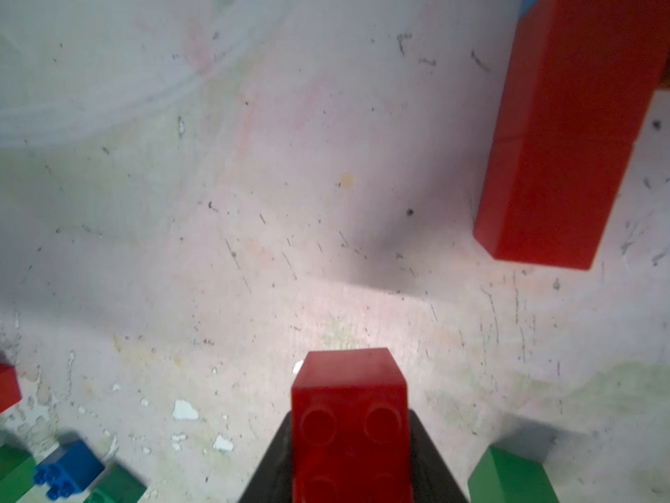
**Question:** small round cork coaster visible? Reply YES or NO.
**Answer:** NO

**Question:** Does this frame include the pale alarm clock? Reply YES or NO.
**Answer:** NO

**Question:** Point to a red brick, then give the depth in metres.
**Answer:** (350, 392), 0.076 m

